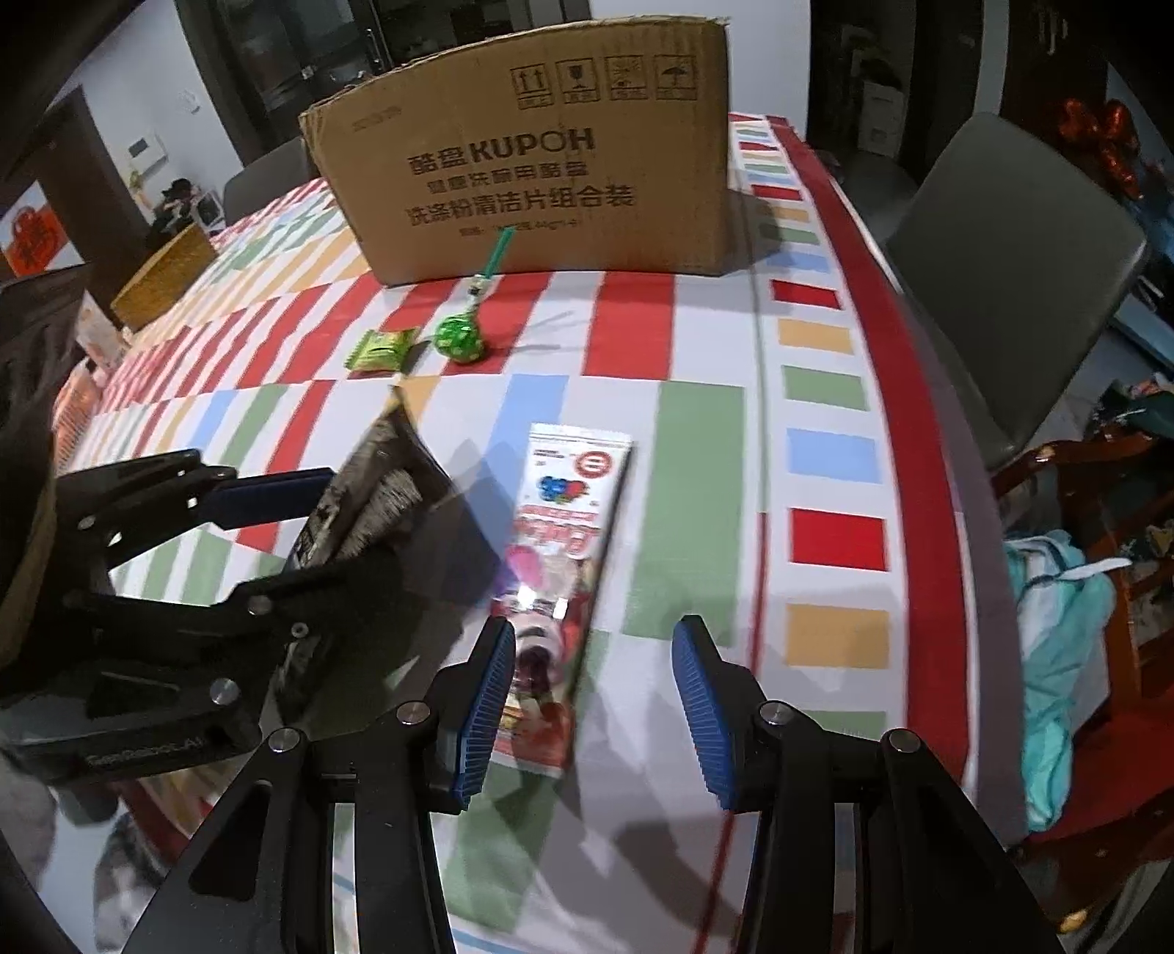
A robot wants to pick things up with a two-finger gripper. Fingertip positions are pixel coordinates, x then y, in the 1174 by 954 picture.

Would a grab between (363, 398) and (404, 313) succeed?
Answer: Yes

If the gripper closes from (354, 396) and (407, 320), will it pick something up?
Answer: Yes

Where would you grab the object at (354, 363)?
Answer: [[362, 386], [402, 327]]

